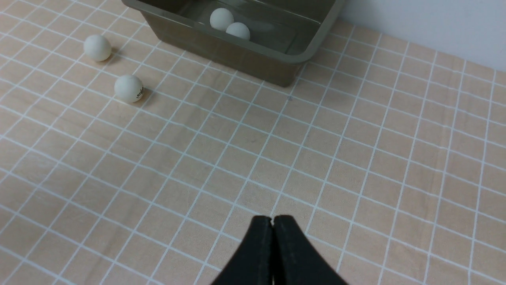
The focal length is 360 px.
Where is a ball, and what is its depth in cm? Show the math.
Location: (97, 44)
Edges: (88, 56), (106, 38)
Size in pixels = sqrt((106 - 88)^2 + (56 - 38)^2) = 25 px
Physical size ≈ 3.8 cm
Depth = focal length * physical size / size in pixels = 360 * 3.8 / 25 = 54.7 cm
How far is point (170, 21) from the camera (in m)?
0.503
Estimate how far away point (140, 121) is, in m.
0.520
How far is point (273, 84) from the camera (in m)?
0.564
